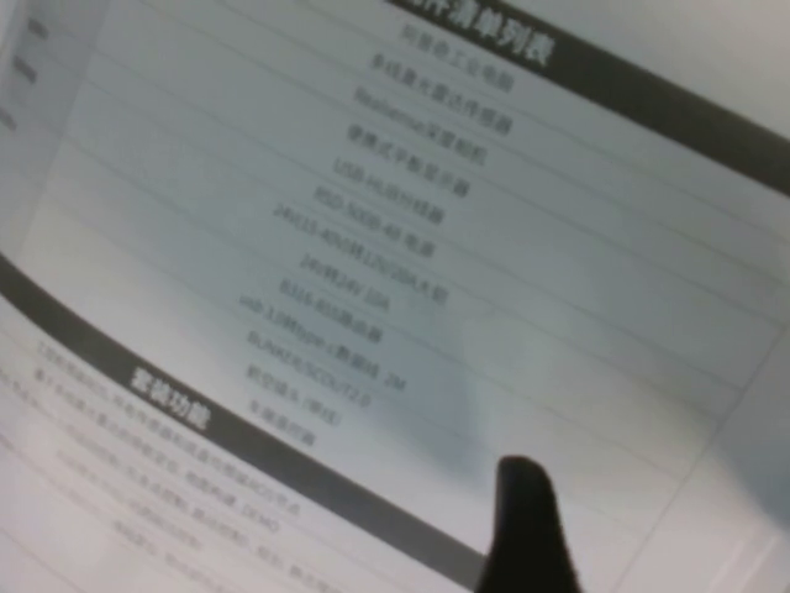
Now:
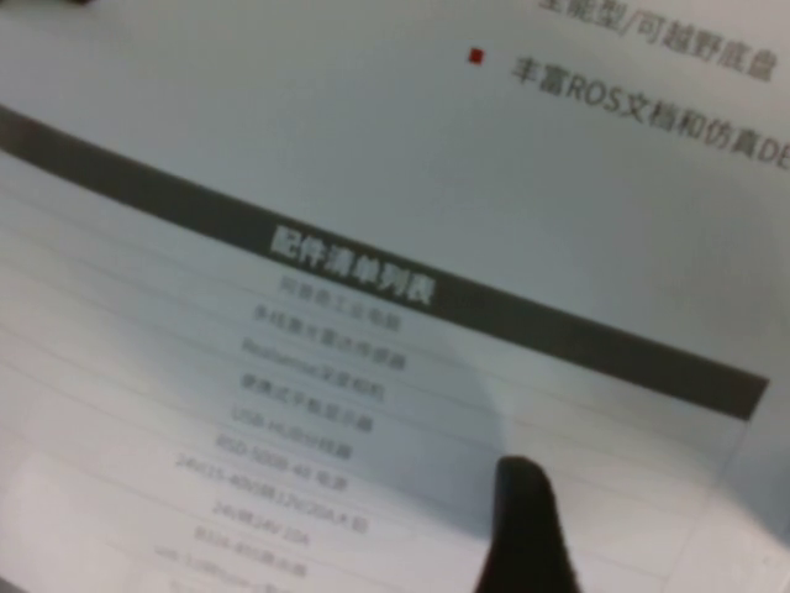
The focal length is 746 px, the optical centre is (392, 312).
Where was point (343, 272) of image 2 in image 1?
[463, 19]
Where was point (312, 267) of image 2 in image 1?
[433, 13]
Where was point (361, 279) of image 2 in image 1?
[480, 28]
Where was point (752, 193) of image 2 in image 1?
out of view
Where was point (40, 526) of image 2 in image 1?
[124, 269]
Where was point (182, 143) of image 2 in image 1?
out of view
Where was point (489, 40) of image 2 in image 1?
out of view
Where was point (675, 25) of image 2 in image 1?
out of view
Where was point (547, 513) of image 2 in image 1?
on the gripper
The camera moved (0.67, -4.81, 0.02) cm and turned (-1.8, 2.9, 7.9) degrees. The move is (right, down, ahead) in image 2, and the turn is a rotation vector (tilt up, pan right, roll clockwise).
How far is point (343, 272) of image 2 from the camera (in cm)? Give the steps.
Match in image 1: (463, 19)
Lens distortion: small
Corrected for the turn = (463, 19) rotated by (1.8, -2.9, -7.9) degrees = (383, -12)
Parallax in y = -12 − 272 = -284 px
Pixels from centre = -12 − 312 = -324 px
Depth = (focal length × move down − pixels from centre × move ahead) / parallax = (746 × (-4.81) − (-324) × 0.02) / (-284) = (-3588.26 − (-6.48)) / (-284) = -3581.78 / (-284) = 12.6 cm
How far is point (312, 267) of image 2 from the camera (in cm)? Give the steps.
Match in image 1: (433, 13)
Lens distortion: small
Corrected for the turn = (433, 13) rotated by (1.8, -2.9, -7.9) degrees = (352, -15)
Parallax in y = -15 − 267 = -282 px
Pixels from centre = -15 − 312 = -327 px
Depth = (focal length × move down − pixels from centre × move ahead) / parallax = (746 × (-4.81) − (-327) × 0.02) / (-282) = (-3588.26 − (-6.54)) / (-282) = -3581.72 / (-282) = 12.7 cm
